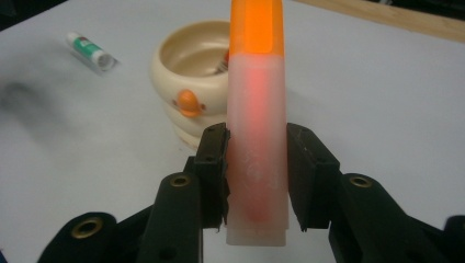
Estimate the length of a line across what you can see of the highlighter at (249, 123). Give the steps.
Real size ≈ 2.2 cm
Opposite edges: (227, 123), (286, 123)
Size in the image = 286 − 227 = 59 px
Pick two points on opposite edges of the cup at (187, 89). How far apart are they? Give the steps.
Real size ≈ 10.9 cm
Opposite edges: (187, 142), (189, 24)
Size in the image = √((189 − 187)² + (142 − 24)²) = 118 px
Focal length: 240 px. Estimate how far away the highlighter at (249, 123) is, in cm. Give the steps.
Distance from the camera = focal length × real size / size in the image = 240 × 2.2 / 59 = 8.9 cm
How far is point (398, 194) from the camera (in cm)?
20.8
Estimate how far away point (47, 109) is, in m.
0.308
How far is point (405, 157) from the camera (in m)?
0.228
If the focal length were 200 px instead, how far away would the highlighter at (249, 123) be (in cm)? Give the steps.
Distance from the camera = focal length × real size / size in the image = 200 × 2.2 / 59 = 7.5 cm
